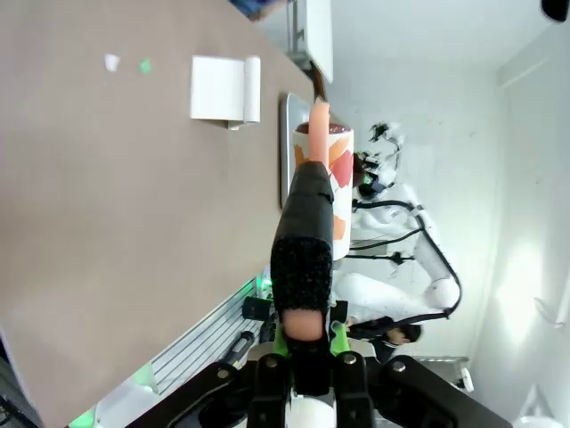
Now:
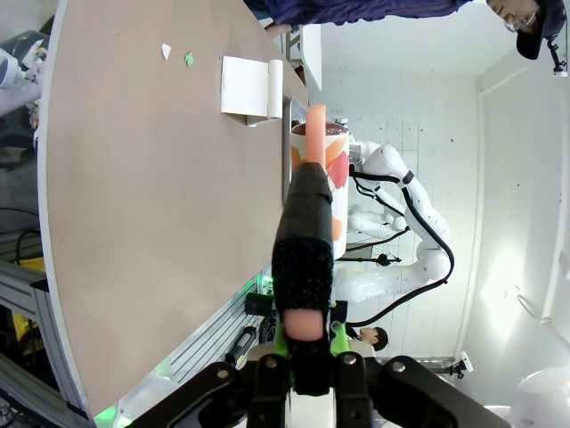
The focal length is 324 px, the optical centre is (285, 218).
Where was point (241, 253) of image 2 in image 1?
[223, 265]
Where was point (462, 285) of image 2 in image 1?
[478, 285]
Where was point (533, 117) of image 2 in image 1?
[553, 112]
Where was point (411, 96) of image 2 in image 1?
[428, 89]
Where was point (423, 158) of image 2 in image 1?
[441, 153]
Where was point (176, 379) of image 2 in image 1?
[160, 388]
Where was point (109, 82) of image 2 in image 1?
[42, 105]
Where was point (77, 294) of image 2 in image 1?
[18, 324]
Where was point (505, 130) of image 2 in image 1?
[524, 125]
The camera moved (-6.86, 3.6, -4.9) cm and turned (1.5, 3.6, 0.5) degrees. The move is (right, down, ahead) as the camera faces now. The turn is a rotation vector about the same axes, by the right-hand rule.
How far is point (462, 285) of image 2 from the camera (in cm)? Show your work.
In image 1: (478, 285)
Lens distortion: too large to triangulate
Estimated depth ≈ 387.6 cm
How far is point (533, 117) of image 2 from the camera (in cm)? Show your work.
In image 1: (553, 112)
Lens distortion: too large to triangulate
Estimated depth ≈ 218.1 cm
